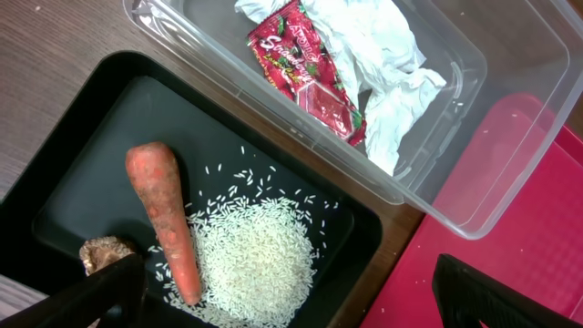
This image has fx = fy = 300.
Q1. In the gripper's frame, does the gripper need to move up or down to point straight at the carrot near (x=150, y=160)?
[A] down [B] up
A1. [A] down

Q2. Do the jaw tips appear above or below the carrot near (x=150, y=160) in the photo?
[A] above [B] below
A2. [B] below

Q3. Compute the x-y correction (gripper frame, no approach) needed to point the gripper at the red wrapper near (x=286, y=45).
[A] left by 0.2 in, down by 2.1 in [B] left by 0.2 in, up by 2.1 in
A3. [B] left by 0.2 in, up by 2.1 in

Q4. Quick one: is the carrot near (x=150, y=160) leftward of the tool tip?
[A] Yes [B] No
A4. [A] Yes

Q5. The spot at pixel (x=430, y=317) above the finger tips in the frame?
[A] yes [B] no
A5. [B] no

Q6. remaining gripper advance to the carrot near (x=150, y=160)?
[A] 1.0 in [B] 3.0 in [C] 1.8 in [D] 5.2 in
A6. [D] 5.2 in

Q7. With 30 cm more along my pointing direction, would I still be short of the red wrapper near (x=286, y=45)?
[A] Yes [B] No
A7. [B] No

